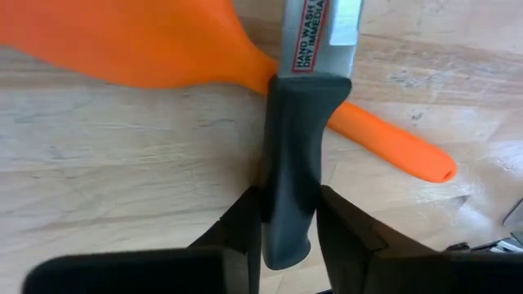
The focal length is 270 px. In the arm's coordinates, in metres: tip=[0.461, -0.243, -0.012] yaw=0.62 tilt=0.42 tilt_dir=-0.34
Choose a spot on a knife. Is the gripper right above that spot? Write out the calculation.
Knife: at (294, 155)
Going straight down, the gripper lands at: (288, 195)
Error right in the picture ≈ -0.003 m
Error up in the picture ≈ 0.029 m
Picture right, in the arm's axes = (cos(yaw), sin(yaw)) = (cos(0.62), sin(0.62)) = (0.814, 0.581)
Picture up, in the arm's axes = (-sin(yaw), cos(yaw)) = (-0.581, 0.814)
Move = error right * picture right + error up * picture up = -0.003 * (0.814, 0.581) + 0.029 * (-0.581, 0.814) = (-0.019, 0.022) m
New position = tip + move = (0.461, -0.243) + (-0.019, 0.022) = (0.442, -0.221) m
Length of the move = sqrt((-0.019)^2 + 0.022^2) = 0.029 m
Lined up (within 0.02 m)? 0.029 >= 0.02, so no
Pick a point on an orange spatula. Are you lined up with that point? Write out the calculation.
Orange spatula: at (181, 49)
Going straight down, the gripper lands at: (288, 195)
Error right in the picture ≈ -0.031 m
Error up in the picture ≈ 0.063 m
Picture right, in the arm's axes = (cos(yaw), sin(yaw)) = (cos(0.62), sin(0.62)) = (0.814, 0.581)
Picture up, in the arm's axes = (-sin(yaw), cos(yaw)) = (-0.581, 0.814)
Move = error right * picture right + error up * picture up = -0.031 * (0.814, 0.581) + 0.063 * (-0.581, 0.814) = (-0.062, 0.033) m
New position = tip + move = (0.461, -0.243) + (-0.062, 0.033) = (0.399, -0.210) m
Length of the move = sqrt((-0.062)^2 + 0.033^2) = 0.070 m
Lined up (within 0.02 m)? 0.070 >= 0.02, so no
